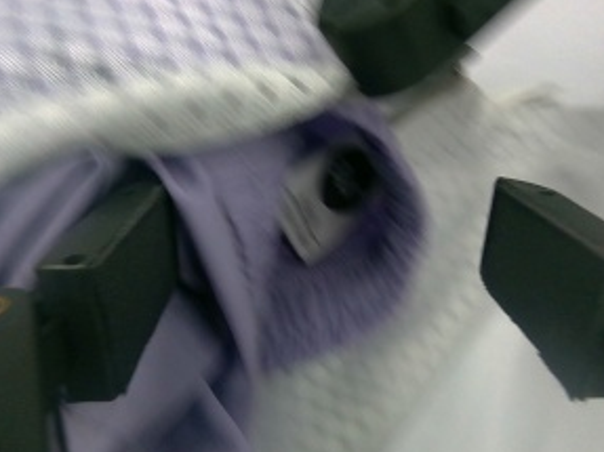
Query: What depth does the camera see pixel (91, 240) at in inches? Return JSON.
Result: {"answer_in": 3}
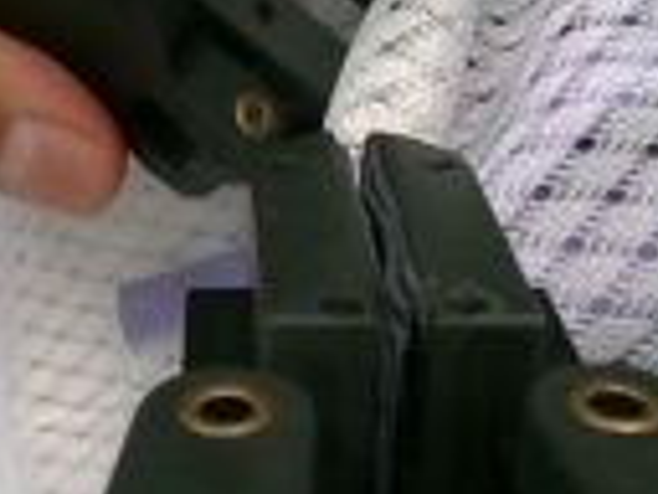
Query: What depth does the camera see pixel (418, 393) at in inches? Return JSON.
Result: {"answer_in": 3}
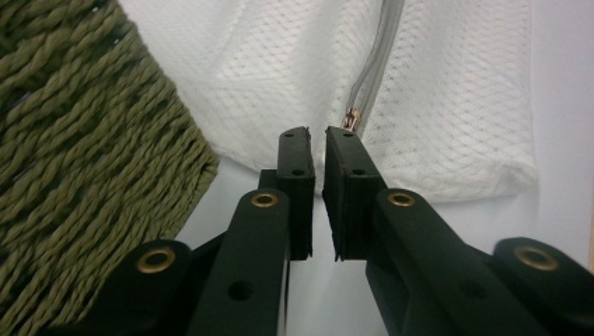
Query: What depth does the camera see pixel (112, 245) at in inches? Return JSON.
Result: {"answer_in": 4}
